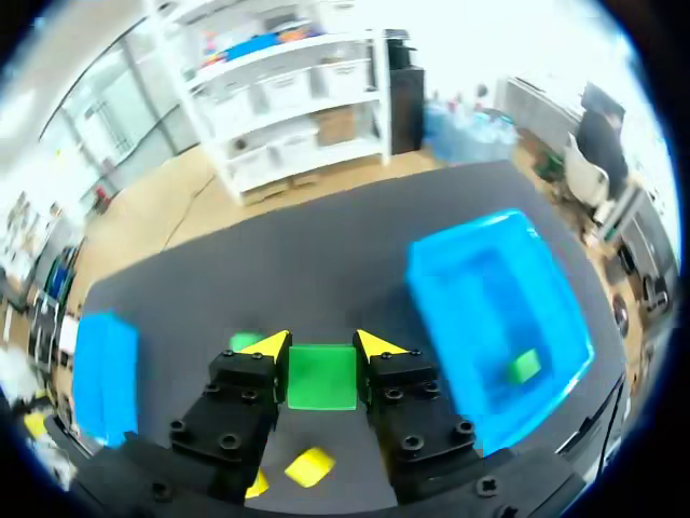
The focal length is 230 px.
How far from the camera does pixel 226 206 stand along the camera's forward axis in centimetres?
156.0

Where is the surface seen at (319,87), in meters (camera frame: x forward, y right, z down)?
(1.072, -0.072, -0.954)

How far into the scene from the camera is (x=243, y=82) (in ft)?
3.691

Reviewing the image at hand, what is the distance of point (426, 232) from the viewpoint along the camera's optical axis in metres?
0.305

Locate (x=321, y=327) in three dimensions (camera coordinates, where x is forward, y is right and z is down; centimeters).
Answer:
(25.6, -1.2, 8.7)

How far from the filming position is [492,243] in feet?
0.809

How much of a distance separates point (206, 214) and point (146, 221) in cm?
95.7

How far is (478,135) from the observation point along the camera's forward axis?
3.414 feet

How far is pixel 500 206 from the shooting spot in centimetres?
30.7

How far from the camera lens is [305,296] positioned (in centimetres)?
28.2

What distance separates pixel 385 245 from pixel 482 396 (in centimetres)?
23.2

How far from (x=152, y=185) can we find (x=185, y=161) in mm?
584

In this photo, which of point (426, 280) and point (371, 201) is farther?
point (371, 201)

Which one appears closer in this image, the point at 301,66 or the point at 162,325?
the point at 162,325

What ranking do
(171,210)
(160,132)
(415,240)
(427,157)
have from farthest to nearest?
(160,132), (171,210), (427,157), (415,240)

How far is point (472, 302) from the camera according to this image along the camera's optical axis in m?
0.229

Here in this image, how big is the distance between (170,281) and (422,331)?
0.408 m

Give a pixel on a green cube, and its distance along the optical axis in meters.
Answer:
(321, 378), 0.103 meters
